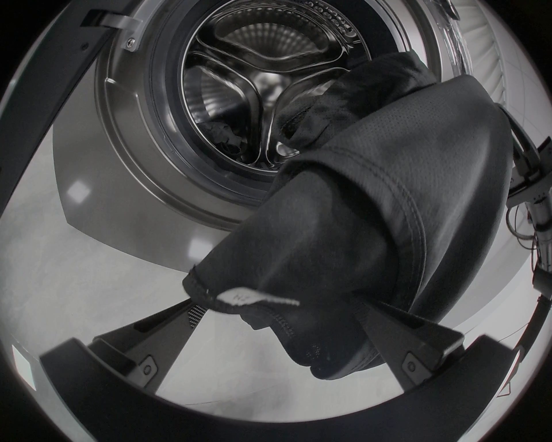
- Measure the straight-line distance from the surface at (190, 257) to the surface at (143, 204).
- around 6.5 inches
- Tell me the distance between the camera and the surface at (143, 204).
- around 7.1 inches
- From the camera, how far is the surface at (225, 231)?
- around 10.2 inches
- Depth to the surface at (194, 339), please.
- around 10.8 inches
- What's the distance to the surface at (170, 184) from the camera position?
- around 6.9 inches
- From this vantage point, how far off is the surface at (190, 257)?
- around 12.0 inches
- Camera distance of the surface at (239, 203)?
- around 8.8 inches
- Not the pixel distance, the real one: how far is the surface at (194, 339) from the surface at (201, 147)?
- around 16.5 inches
